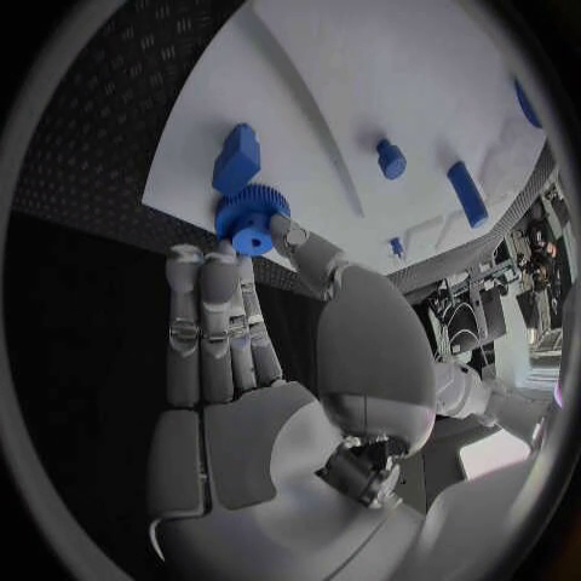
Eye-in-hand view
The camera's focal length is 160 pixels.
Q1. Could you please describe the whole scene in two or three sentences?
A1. A grey robotic hand holds a blue toothed gear at the edge of a white surface. Several other blue parts, including a block and some peg-like pieces, are spread out on the surface. Dark perforated or textured material surrounds it, and some cables and equipment are visible in the background on the right.

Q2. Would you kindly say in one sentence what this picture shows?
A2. A wide-angle view shows a grey robotic hand gripping a blue gear beside a white surface with other blue parts on it.

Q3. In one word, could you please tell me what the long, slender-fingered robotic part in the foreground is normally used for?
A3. Grasping

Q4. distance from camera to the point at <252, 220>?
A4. 10.3 centimeters.

